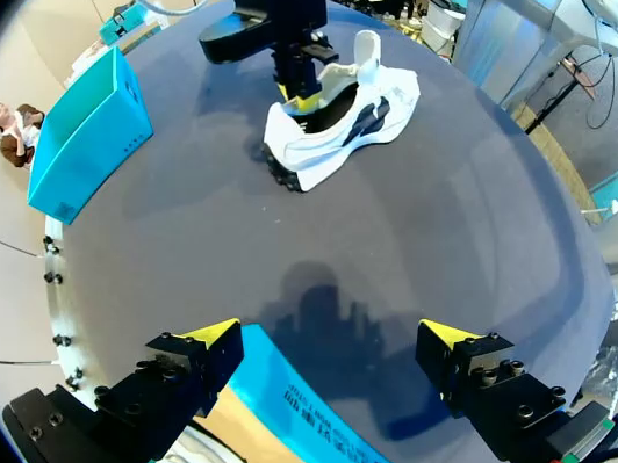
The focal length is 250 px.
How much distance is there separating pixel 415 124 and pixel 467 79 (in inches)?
9.96

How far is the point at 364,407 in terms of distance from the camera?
0.250 m

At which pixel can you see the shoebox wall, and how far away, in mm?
(311, 427), 175 mm

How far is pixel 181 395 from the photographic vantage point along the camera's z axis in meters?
0.053

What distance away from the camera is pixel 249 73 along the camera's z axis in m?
0.422

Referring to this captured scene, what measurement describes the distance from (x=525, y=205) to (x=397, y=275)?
11.42 inches

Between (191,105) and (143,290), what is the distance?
356 mm

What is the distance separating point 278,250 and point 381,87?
0.262 meters

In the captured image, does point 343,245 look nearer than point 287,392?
No

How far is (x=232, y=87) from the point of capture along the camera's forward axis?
1.350 ft

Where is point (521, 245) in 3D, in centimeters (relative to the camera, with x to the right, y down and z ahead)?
(34.6, 2.4, 29.2)

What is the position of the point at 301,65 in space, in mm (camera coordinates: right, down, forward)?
(-12, -173, 215)

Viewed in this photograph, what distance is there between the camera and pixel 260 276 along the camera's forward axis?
0.307 meters

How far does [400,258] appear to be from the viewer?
303 mm

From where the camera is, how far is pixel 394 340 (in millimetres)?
274

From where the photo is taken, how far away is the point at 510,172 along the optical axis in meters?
0.329

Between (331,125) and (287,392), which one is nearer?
(287,392)

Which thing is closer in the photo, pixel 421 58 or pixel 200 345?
pixel 200 345
